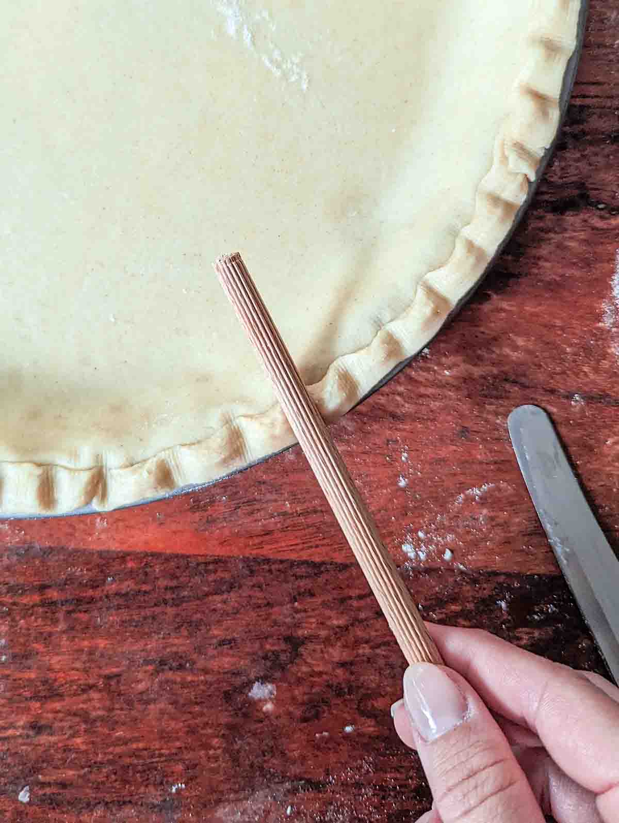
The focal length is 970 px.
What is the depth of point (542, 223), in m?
0.286
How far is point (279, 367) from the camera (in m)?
0.227
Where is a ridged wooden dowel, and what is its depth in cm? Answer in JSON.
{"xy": [329, 464], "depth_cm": 22.6}
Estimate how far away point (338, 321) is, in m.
0.261
